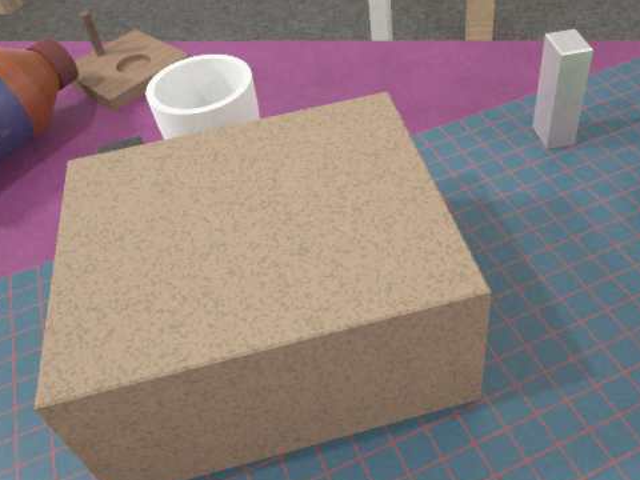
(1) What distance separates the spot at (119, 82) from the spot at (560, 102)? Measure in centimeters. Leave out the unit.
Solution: 27.3
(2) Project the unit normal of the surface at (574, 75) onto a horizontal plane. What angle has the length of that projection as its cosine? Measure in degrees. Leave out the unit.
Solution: 0
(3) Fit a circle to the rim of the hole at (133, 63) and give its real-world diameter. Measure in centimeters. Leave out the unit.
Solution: 2.3
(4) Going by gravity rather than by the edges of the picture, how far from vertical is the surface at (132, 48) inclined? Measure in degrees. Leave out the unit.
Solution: 89
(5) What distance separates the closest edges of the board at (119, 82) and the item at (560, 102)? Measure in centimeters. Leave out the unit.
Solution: 23.1
